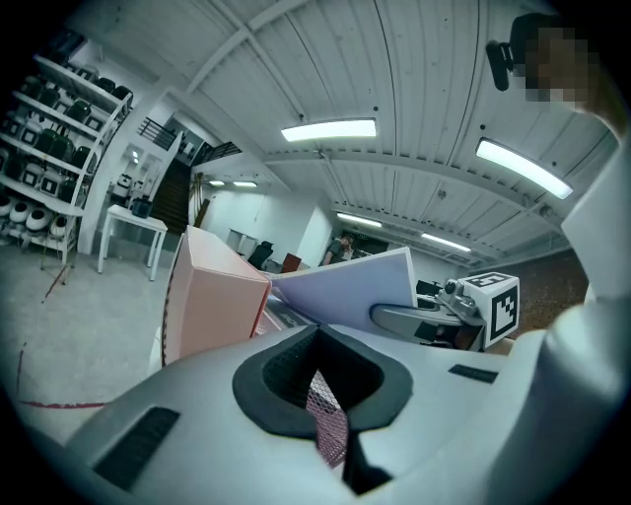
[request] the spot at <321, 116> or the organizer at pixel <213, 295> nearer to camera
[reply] The organizer at pixel <213, 295>
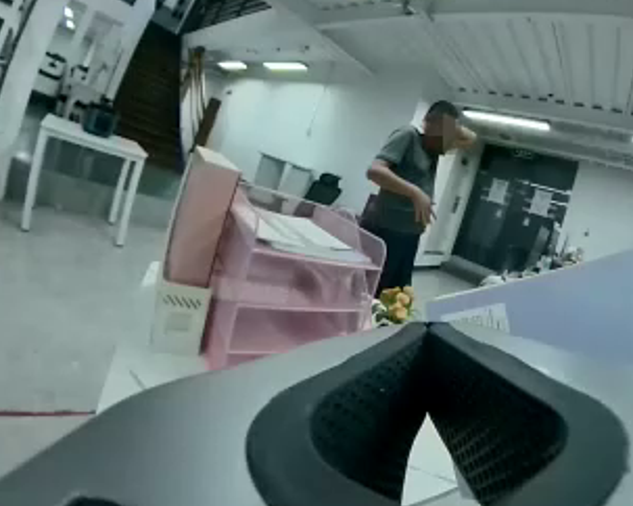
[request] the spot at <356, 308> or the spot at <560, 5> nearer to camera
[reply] The spot at <356, 308>
